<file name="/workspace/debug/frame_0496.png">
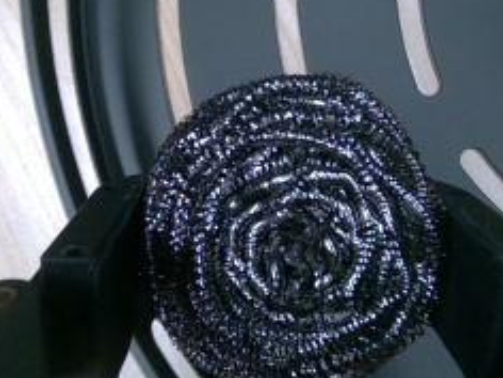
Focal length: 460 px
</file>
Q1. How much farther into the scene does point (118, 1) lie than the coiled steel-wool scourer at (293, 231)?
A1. around 8.7 centimeters

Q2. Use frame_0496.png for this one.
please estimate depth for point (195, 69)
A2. around 15.6 centimeters

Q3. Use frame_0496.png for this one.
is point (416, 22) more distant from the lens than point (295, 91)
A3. yes

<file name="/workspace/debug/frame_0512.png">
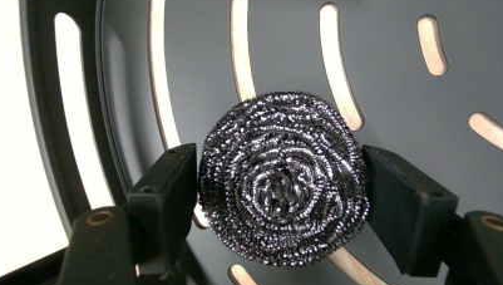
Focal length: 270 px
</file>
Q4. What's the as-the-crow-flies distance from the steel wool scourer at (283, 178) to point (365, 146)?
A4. around 3.6 centimeters

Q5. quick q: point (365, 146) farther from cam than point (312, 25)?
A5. no

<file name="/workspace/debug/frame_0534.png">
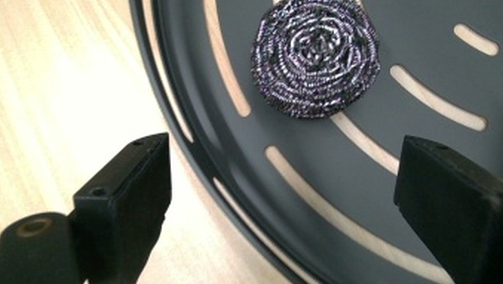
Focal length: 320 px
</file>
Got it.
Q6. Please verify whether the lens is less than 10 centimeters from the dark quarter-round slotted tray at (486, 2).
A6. no

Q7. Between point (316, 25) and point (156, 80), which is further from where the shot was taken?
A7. point (156, 80)

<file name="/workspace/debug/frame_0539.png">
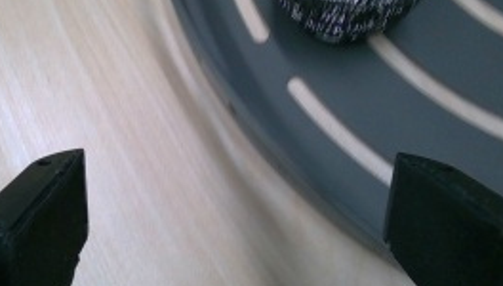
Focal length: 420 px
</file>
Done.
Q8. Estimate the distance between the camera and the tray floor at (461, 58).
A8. around 18.7 centimeters

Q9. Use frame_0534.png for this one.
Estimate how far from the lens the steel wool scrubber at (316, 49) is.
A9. around 13.7 centimeters

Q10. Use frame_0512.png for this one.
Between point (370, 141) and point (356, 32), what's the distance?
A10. around 4.8 centimeters

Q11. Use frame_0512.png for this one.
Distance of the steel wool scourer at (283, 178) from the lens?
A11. around 7.1 centimeters

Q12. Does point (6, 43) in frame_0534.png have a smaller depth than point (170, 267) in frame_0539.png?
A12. no

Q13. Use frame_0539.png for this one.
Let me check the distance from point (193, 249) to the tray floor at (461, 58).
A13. around 13.9 centimeters

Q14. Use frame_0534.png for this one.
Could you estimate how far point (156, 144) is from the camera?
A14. around 9.0 centimeters

